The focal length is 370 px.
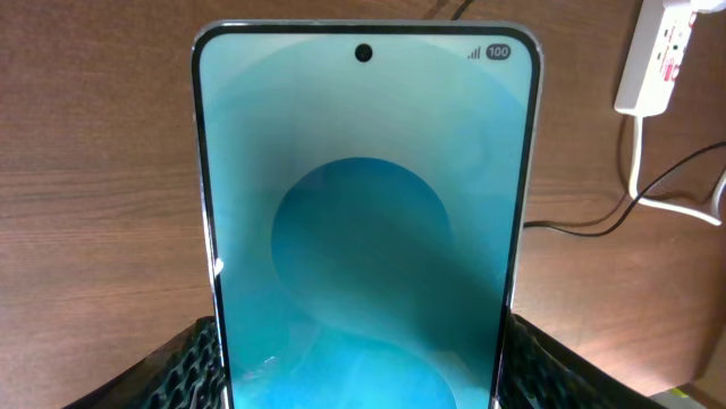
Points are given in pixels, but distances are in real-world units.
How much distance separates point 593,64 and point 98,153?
458 millimetres

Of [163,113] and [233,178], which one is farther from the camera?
[163,113]

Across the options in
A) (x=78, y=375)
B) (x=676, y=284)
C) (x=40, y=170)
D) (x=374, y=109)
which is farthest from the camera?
(x=676, y=284)

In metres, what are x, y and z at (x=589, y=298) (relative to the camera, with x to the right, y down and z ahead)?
(0.311, 0.129, 0.505)

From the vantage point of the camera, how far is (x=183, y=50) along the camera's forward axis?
0.247 metres

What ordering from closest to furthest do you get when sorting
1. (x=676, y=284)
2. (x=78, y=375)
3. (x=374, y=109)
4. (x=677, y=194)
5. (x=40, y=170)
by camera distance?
(x=374, y=109) → (x=40, y=170) → (x=78, y=375) → (x=677, y=194) → (x=676, y=284)

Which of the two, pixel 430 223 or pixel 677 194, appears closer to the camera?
pixel 430 223

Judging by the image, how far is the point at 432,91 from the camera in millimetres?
74

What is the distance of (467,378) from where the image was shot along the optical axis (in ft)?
0.298

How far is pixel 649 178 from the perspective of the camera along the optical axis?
478 millimetres

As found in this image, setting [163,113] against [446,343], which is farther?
[163,113]

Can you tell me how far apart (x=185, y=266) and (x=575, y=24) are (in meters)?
0.423

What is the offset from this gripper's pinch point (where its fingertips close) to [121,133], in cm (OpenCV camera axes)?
(-16.3, -8.2, 15.2)

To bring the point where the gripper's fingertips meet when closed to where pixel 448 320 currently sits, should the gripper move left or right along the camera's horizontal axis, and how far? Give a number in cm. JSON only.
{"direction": "right", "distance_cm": 2.1}

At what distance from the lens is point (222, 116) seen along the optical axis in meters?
0.074

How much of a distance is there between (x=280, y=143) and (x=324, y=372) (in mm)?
56

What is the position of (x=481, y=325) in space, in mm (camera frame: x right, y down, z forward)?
(28, 29, 87)

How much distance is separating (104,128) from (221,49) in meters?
0.227

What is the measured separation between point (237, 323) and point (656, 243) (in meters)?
0.632

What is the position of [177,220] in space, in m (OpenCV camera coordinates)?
(-0.141, 0.012, 0.277)

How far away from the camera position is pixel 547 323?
486mm

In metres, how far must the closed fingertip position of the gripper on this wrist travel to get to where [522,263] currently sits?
0.387

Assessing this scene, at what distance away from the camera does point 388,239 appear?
8.2 centimetres

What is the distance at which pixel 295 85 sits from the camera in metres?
0.074

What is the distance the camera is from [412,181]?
7.8 centimetres

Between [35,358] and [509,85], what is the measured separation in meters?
0.360

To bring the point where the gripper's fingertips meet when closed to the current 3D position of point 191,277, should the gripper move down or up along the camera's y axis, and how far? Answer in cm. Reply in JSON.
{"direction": "down", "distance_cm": 2.4}
